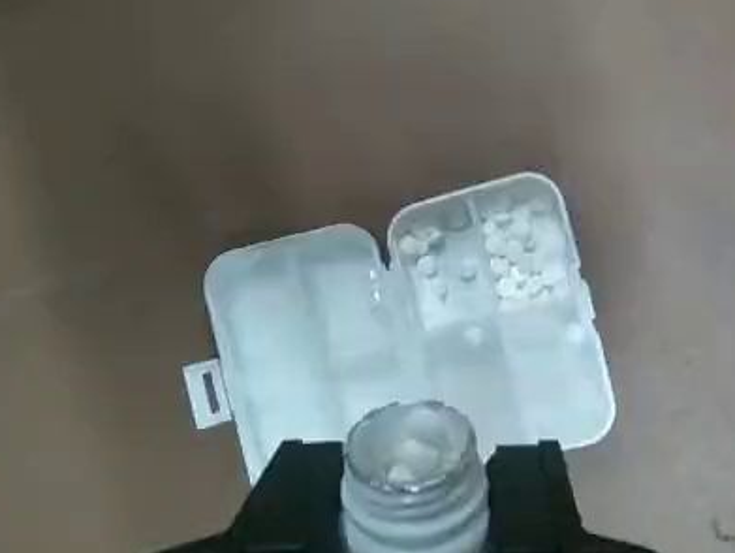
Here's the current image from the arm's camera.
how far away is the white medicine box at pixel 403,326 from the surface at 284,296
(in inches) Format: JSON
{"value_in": 2.0}

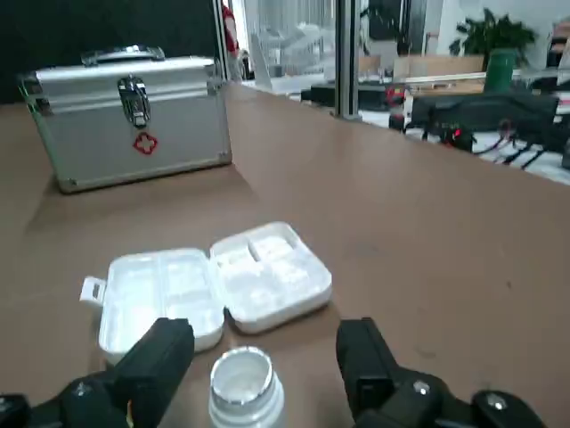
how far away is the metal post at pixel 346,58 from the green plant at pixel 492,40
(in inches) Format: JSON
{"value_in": 126.9}

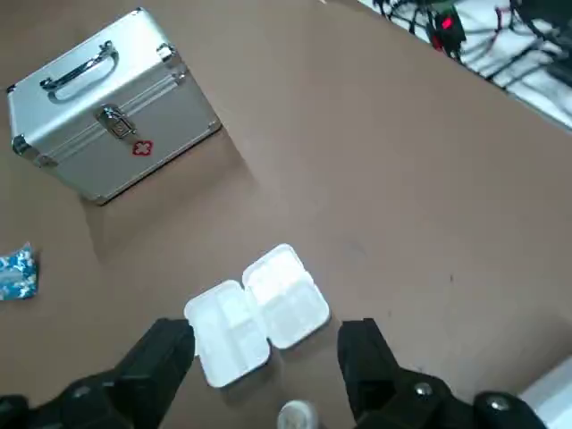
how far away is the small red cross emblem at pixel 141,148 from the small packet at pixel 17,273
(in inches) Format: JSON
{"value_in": 10.4}

